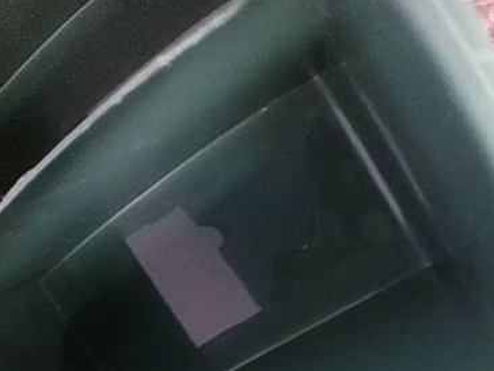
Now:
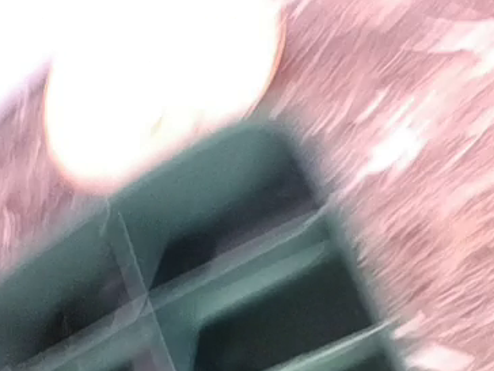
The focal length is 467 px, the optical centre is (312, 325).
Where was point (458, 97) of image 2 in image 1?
out of view
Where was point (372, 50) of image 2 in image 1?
out of view
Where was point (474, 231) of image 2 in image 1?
out of view
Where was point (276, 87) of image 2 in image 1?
out of view
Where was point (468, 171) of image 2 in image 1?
out of view
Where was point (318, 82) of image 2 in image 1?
out of view
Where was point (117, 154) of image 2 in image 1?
out of view
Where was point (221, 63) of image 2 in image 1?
out of view
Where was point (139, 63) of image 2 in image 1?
out of view
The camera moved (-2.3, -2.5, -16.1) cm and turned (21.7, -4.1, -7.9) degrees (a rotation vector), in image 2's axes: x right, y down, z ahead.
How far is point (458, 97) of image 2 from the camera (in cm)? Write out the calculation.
Match in image 1: out of view, so can't triangulate
Estimated depth ≈ 28.0 cm
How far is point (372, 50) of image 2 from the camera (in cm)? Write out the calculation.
Match in image 1: out of view, so can't triangulate
Estimated depth ≈ 29.1 cm
